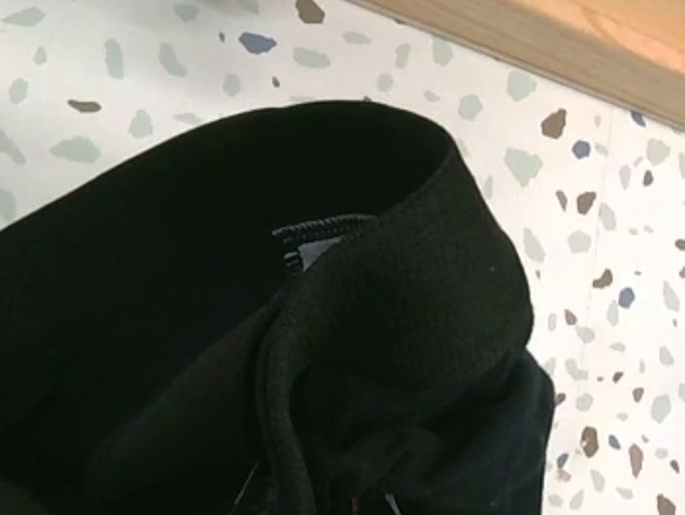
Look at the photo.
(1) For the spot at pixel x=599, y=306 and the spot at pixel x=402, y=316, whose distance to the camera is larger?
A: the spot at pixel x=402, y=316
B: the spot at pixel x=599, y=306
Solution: B
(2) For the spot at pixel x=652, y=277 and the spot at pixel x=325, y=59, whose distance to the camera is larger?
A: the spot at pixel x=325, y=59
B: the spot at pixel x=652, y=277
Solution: B
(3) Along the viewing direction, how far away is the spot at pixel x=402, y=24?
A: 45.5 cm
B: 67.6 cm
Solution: A
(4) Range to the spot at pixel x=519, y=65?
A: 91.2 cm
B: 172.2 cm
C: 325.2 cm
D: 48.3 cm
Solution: D
